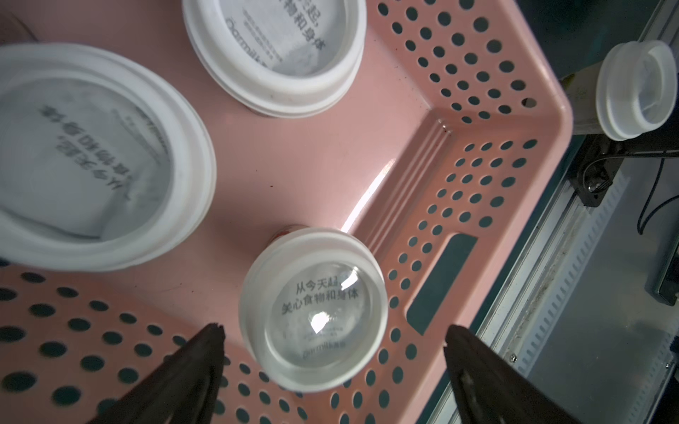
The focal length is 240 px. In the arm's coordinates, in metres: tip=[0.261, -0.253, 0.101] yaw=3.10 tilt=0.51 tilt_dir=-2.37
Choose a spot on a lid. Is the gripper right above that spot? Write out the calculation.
Lid: pixel (312, 311)
Going straight down, the gripper lands at: (322, 316)
Gap right in the image: about -0.005 m
Gap up in the image: about 0.004 m
Image right, in the arm's axes = (cos(yaw), sin(yaw)) = (cos(3.10), sin(3.10)) = (-0.999, 0.042)
Image up, in the arm's axes = (-sin(yaw), cos(yaw)) = (-0.042, -0.999)
Move = gap right * image right + gap up * image up = -0.005 * (-0.999, 0.042) + 0.004 * (-0.042, -0.999) = (0.005, -0.004) m
Target = tip + move = (0.261, -0.253) + (0.005, -0.004) = (0.266, -0.257) m
Length of the move = sqrt(0.005^2 + (-0.004)^2) = 0.006 m
Lined up (within 0.02 m)? 0.006 < 0.02, so yes
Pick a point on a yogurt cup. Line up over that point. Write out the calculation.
Yogurt cup: pixel (109, 166)
Going straight down, the gripper lands at: (322, 316)
Gap right in the image: about -0.076 m
Gap up in the image: about 0.064 m
Image right, in the arm's axes = (cos(yaw), sin(yaw)) = (cos(3.10), sin(3.10)) = (-0.999, 0.042)
Image up, in the arm's axes = (-sin(yaw), cos(yaw)) = (-0.042, -0.999)
Move = gap right * image right + gap up * image up = -0.076 * (-0.999, 0.042) + 0.064 * (-0.042, -0.999) = (0.073, -0.067) m
Target = tip + move = (0.261, -0.253) + (0.073, -0.067) = (0.334, -0.320) m
Length of the move = sqrt(0.073^2 + (-0.067)^2) = 0.099 m
Lined up before the move (within 0.02 m)? 0.099 >= 0.02, so no
